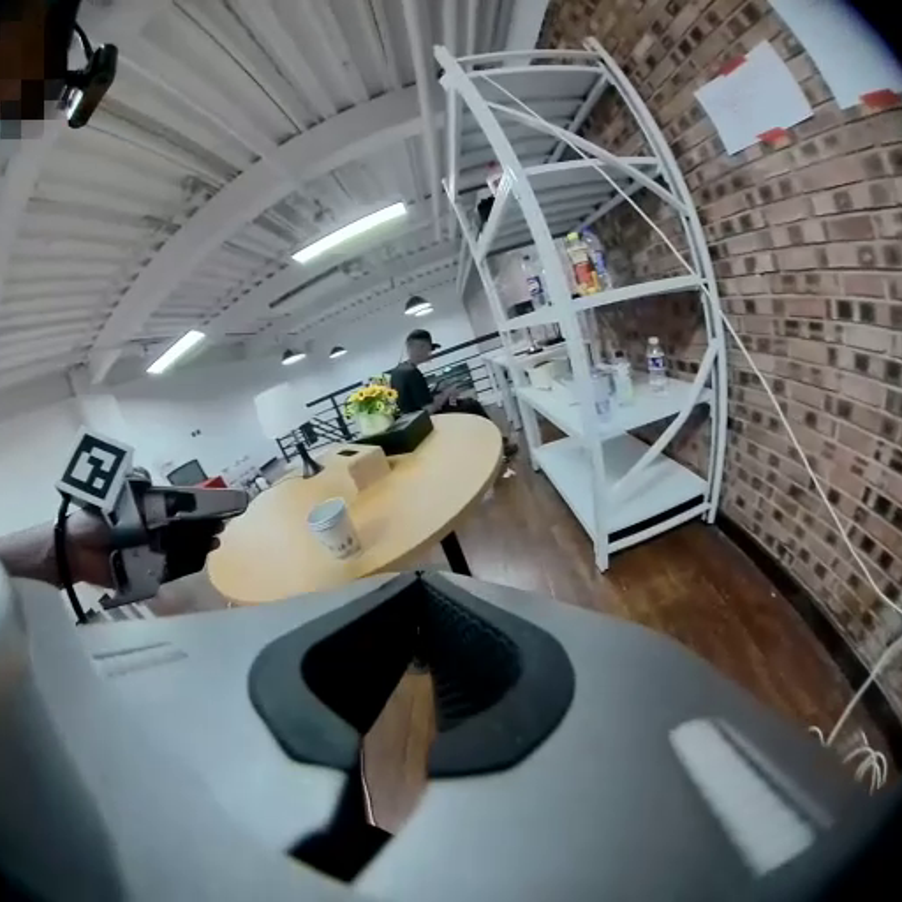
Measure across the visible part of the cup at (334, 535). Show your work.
Actual size ~ 9.7 cm
Edge pixels: (323, 502), (342, 557)
Apparent size = sqrt((342 - 323)**2 + (557 - 502)**2) = 58 px
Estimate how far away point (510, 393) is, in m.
2.418
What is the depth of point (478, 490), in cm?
48.7
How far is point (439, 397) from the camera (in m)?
1.799
